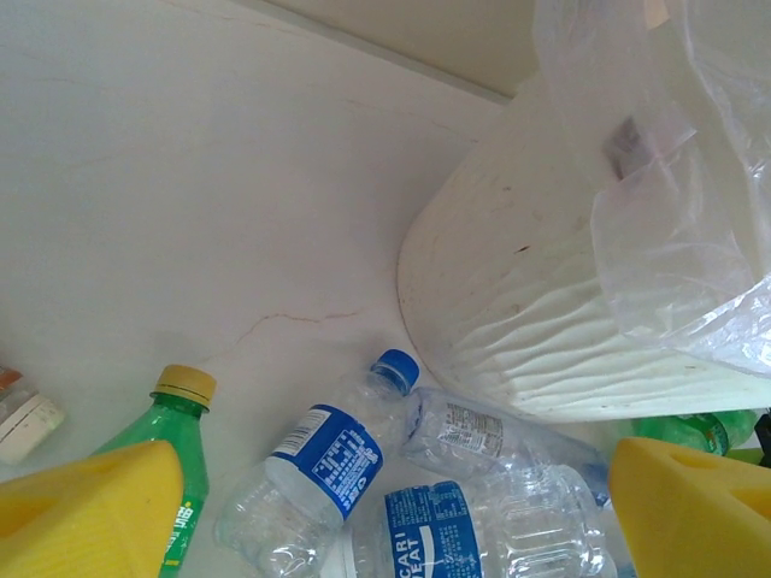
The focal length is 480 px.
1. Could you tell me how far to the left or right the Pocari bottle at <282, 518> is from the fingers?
55 millimetres left
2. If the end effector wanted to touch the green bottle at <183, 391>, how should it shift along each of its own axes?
109 millimetres left, 85 millimetres down, 131 millimetres forward
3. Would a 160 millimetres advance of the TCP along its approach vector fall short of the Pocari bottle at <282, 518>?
no
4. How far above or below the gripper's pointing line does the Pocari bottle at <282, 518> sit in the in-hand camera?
139 millimetres down
